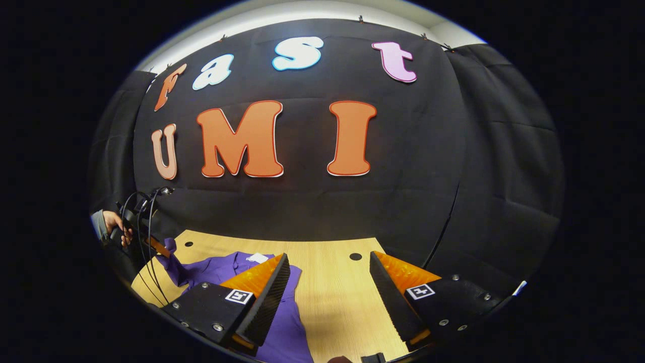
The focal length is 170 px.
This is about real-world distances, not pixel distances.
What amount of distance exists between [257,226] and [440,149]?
36.42 inches

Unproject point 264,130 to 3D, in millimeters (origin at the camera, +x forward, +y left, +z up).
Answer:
(490, 197, 212)

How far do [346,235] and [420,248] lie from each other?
487 mm

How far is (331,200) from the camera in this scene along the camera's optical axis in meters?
0.651

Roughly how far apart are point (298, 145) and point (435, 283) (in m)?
0.539

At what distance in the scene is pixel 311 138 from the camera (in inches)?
20.62

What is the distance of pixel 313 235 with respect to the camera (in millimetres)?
749

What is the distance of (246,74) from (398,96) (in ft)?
1.878

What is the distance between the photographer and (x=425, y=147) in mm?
567

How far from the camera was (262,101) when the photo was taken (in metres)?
0.450

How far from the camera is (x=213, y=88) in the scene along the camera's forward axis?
0.411 metres

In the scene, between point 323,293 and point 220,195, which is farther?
point 220,195

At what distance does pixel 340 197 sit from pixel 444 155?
527mm

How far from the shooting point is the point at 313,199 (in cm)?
63.9

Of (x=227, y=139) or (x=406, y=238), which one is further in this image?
(x=406, y=238)

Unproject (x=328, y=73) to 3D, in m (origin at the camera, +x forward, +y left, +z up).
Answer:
(0.434, -0.017, 0.438)

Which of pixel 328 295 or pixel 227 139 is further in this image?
pixel 227 139

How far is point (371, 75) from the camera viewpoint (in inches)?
17.40

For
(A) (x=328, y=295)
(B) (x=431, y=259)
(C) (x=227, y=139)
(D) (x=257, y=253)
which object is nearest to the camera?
(A) (x=328, y=295)

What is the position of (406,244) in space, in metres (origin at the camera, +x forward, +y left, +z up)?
(0.780, -0.469, -0.371)

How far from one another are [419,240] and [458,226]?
0.253 m

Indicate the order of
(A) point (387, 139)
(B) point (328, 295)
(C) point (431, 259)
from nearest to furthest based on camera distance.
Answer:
(B) point (328, 295), (A) point (387, 139), (C) point (431, 259)

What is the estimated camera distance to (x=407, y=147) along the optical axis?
1.855ft
